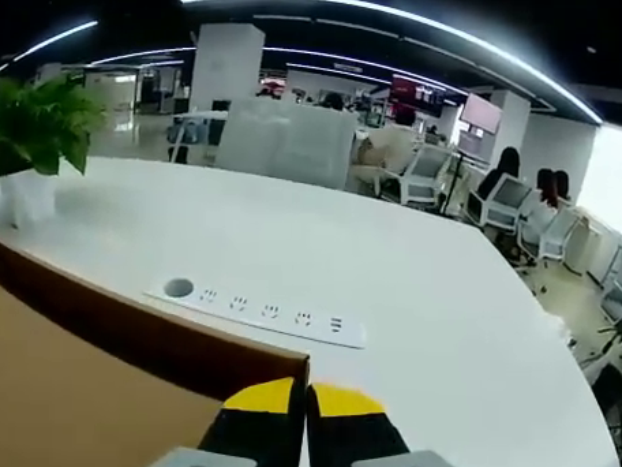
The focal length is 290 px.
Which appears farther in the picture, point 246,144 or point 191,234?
point 246,144

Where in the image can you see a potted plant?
[32,139]

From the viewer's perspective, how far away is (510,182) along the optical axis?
2058mm

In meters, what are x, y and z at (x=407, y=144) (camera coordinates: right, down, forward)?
(0.855, -0.797, 2.358)

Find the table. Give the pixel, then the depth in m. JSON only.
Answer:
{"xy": [449, 331], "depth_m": 0.370}

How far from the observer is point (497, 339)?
1.197 ft

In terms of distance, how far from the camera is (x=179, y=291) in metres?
0.344

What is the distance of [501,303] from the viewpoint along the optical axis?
460mm

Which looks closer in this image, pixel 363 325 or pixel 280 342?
pixel 280 342

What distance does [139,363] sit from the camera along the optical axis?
0.130 m

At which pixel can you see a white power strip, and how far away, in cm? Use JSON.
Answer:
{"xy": [257, 310], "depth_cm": 34.5}

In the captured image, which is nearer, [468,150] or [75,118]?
[75,118]

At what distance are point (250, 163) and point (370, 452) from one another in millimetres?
949

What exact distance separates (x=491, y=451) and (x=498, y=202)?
104.53 inches

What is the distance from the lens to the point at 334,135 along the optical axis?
92.0 cm

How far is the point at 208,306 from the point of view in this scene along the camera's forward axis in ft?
1.090

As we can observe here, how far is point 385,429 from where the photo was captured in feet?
0.223

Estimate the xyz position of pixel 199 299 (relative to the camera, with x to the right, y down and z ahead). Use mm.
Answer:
(-142, 84, 341)

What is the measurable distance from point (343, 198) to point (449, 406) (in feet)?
2.051

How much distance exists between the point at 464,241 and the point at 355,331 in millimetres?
531
